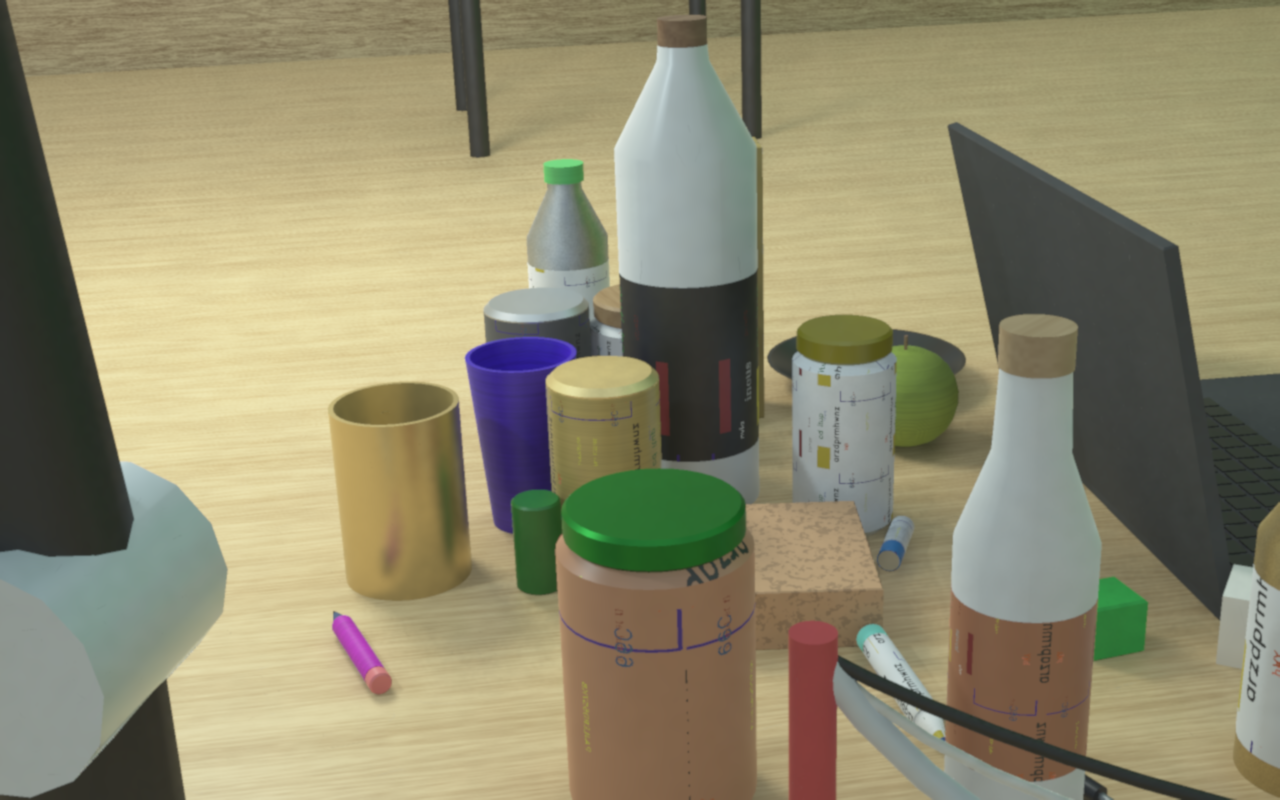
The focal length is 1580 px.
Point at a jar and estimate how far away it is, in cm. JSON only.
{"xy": [658, 638], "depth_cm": 65.5}
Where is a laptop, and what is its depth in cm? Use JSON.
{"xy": [1128, 366], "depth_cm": 88.2}
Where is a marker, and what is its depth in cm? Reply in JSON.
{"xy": [361, 654], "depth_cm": 83.9}
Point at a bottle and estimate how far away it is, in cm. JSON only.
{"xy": [1025, 574], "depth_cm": 62.8}
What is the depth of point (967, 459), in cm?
109.2
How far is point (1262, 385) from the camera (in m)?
1.175
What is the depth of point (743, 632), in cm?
67.7
